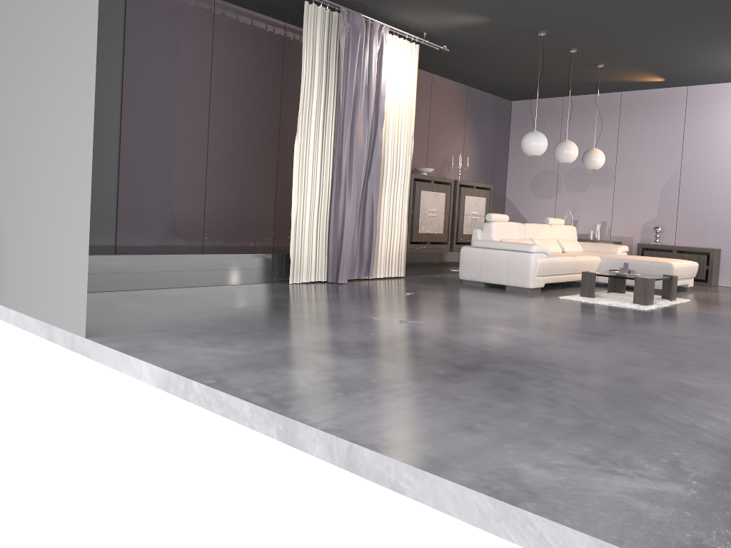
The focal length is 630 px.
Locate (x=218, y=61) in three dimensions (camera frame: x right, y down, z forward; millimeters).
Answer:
(-1621, -1991, 6951)

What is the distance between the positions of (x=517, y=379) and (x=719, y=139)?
26.5 ft

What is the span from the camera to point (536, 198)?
1133 centimetres

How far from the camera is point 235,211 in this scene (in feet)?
23.8

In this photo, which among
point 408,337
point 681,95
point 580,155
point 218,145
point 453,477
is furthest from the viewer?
point 580,155

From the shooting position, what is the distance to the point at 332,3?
646 cm

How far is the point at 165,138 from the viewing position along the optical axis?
6.55 metres

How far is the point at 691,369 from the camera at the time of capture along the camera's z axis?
3493mm

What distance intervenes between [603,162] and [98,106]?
251 inches

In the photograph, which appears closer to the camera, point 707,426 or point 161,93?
point 707,426

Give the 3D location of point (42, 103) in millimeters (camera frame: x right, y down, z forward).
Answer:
(-1941, -835, 3800)

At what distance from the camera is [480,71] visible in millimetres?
9524

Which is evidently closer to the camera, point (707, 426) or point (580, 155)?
point (707, 426)

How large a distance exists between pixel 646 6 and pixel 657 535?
6075mm

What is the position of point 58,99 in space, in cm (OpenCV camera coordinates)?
(-177, -83, 364)

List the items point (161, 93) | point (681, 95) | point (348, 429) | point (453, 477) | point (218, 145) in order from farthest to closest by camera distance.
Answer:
1. point (681, 95)
2. point (218, 145)
3. point (161, 93)
4. point (348, 429)
5. point (453, 477)

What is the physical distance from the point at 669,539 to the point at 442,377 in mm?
1501

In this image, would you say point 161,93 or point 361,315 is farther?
point 161,93

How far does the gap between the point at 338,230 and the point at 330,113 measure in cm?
123

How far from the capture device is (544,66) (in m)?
8.96

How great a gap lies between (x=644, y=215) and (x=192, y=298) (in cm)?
775

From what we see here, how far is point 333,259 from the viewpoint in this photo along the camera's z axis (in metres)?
6.67

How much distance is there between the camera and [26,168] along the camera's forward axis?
156 inches
